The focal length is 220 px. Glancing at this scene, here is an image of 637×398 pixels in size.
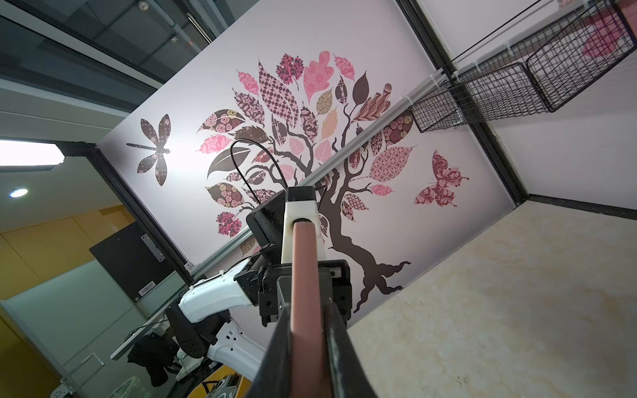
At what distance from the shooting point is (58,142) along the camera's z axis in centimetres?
58.2

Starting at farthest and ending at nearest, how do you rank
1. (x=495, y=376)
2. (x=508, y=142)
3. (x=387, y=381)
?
(x=508, y=142)
(x=387, y=381)
(x=495, y=376)

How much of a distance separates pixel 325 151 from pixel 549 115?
0.557 meters

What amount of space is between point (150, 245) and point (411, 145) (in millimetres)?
978

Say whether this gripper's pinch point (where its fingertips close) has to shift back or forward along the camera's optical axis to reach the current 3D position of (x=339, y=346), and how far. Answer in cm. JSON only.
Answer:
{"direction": "back", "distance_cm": 3.0}

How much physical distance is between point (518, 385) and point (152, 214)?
0.965 meters

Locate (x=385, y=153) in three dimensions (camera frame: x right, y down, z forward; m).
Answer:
(0.246, -0.118, 0.738)

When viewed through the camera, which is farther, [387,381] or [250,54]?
[250,54]

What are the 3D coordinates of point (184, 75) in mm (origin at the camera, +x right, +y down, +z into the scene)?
(-383, -330, 679)

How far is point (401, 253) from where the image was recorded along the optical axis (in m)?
0.782

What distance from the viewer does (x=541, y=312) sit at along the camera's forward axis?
43.2cm

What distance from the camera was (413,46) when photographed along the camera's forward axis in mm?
690

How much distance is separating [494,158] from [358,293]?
61.3 centimetres

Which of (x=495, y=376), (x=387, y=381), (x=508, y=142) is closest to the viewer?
(x=495, y=376)

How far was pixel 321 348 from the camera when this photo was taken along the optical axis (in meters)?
0.070

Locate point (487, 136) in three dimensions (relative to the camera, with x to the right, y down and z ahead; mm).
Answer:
(562, -163, 707)

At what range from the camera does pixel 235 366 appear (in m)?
0.448

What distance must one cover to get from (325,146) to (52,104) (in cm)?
239.2

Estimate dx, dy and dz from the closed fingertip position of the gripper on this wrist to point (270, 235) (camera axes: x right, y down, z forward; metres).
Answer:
(-0.057, 0.008, 0.220)

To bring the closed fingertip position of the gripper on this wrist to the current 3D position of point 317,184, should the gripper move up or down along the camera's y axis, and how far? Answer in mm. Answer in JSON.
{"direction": "up", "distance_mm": 74}

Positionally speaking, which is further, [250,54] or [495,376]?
[250,54]

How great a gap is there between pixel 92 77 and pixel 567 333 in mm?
3422

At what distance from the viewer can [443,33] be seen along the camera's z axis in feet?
2.063

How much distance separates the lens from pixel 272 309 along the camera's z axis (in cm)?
24.4

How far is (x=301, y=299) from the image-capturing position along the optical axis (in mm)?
82

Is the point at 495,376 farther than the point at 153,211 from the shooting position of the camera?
No

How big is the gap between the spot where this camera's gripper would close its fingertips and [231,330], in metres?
0.477
